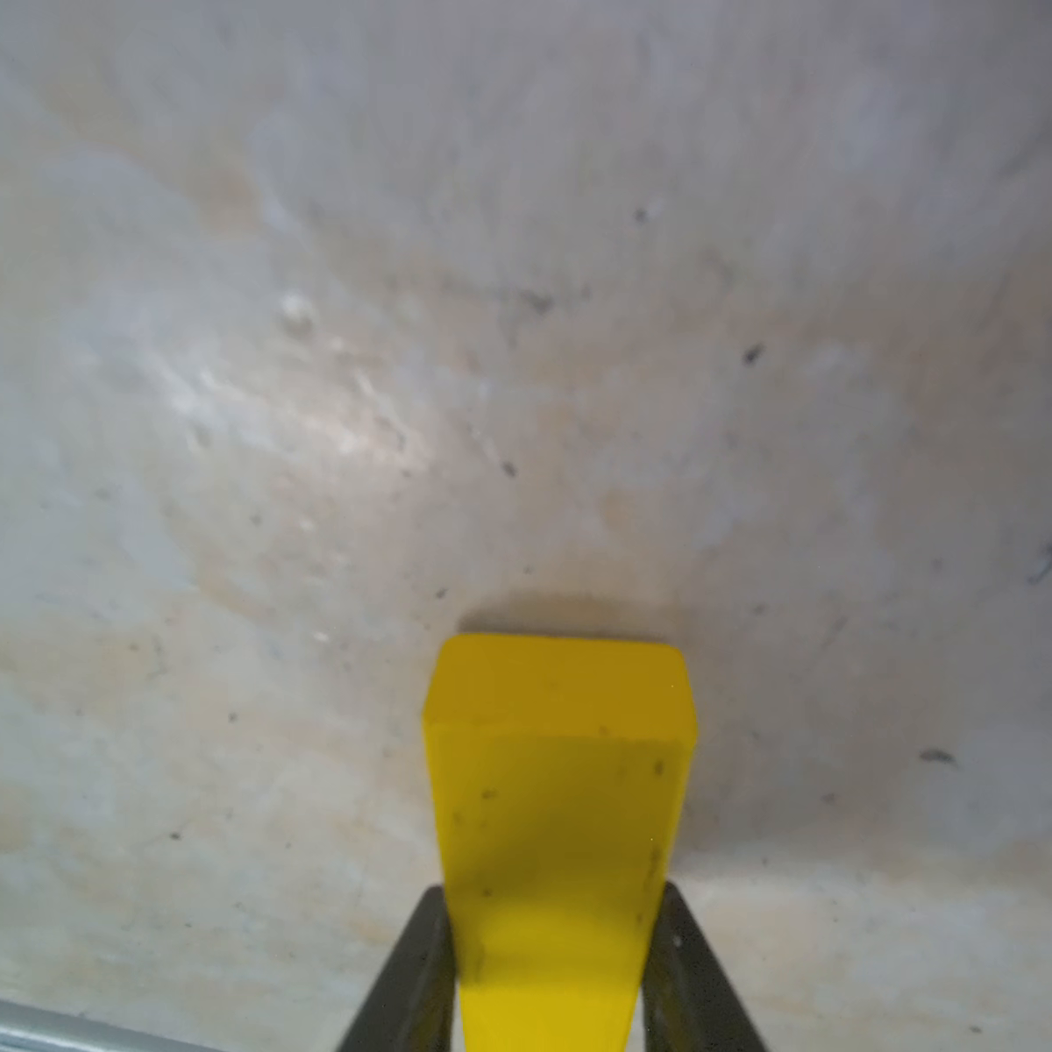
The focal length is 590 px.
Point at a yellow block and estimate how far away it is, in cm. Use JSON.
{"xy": [561, 732], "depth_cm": 6.1}
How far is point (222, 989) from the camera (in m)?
0.14
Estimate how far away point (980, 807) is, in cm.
8.2
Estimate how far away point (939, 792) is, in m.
0.08
